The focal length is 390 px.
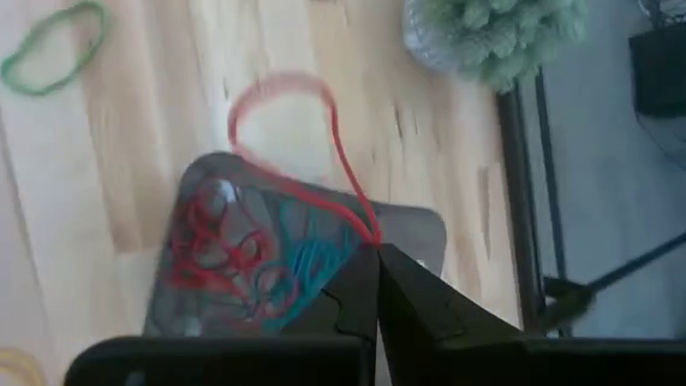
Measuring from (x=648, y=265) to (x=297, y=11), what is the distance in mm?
2868

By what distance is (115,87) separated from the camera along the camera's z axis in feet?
0.871

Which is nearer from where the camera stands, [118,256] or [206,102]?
[118,256]

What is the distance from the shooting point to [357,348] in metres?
0.036

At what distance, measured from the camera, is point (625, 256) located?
89.15 inches

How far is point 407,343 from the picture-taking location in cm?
7.5

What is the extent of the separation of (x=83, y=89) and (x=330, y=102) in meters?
0.188

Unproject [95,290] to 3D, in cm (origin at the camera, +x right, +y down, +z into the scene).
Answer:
(-16.8, 6.6, 26.3)

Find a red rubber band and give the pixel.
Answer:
(284,104)

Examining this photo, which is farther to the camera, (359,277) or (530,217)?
(530,217)

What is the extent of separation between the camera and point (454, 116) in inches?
16.78

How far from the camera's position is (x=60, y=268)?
0.253 meters

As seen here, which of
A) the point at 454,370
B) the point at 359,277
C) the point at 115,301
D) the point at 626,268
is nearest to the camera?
the point at 454,370

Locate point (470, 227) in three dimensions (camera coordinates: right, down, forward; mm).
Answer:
(143, 39, 442)

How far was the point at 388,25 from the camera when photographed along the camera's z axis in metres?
0.380

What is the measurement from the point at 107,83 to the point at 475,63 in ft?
0.888

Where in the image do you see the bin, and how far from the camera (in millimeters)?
(419, 229), 309 millimeters

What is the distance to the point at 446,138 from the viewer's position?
42.0 centimetres

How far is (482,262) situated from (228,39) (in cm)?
35.3
